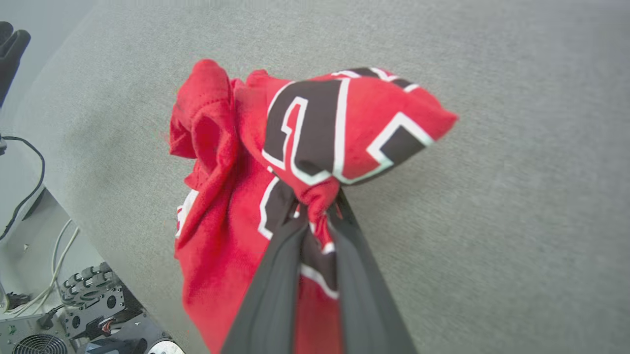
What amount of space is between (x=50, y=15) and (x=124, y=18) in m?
0.319

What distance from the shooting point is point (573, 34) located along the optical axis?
0.682 feet

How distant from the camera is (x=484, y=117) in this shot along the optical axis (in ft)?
0.643

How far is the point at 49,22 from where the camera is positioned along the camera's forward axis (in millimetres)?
511

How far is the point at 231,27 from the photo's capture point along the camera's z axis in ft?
1.024

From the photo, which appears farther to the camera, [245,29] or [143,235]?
[245,29]

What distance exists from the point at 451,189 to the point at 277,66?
213mm

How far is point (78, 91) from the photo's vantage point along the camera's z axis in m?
0.365

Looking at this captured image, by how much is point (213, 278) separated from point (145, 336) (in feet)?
1.665

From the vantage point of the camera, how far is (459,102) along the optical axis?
0.205 m

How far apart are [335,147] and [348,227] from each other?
0.025 m

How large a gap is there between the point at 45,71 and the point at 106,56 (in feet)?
0.637

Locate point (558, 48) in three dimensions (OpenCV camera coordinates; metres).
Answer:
(0.222, -0.113, 0.205)

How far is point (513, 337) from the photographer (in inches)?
5.96

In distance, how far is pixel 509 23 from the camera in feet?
0.739

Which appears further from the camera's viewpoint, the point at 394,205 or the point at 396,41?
the point at 396,41

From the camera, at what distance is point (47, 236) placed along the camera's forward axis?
829 millimetres

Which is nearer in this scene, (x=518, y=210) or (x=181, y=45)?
(x=518, y=210)

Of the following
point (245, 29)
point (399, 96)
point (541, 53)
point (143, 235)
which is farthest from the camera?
point (245, 29)

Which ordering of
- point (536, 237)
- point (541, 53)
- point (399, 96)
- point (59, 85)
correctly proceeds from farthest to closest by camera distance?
1. point (59, 85)
2. point (541, 53)
3. point (536, 237)
4. point (399, 96)

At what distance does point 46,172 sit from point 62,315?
0.335m

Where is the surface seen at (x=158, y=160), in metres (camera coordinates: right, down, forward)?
(-0.176, -0.015, 0.272)

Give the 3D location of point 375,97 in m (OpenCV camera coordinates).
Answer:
(0.019, -0.023, 0.074)
